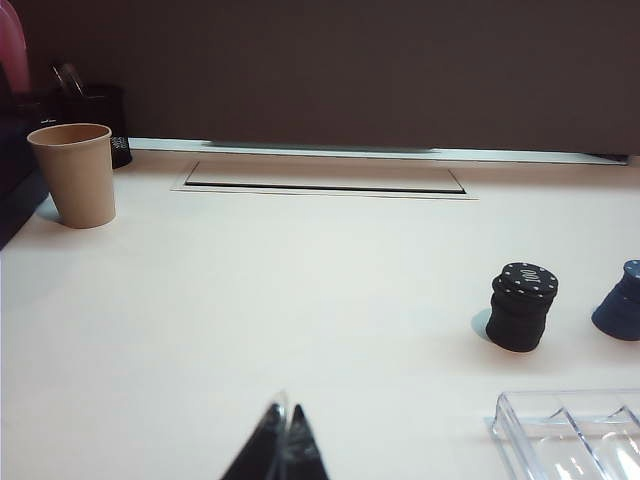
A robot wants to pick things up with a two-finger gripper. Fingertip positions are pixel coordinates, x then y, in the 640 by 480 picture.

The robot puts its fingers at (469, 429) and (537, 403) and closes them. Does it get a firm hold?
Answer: Yes

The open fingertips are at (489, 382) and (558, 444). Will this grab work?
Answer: No

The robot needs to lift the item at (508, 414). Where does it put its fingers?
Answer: [[481, 408], [532, 429]]

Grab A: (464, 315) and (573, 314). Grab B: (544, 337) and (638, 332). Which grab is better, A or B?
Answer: A

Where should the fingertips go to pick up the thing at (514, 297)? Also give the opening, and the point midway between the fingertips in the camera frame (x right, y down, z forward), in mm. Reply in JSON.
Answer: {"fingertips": [[473, 296], [563, 325]], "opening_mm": 64, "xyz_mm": [142, 52, 343]}

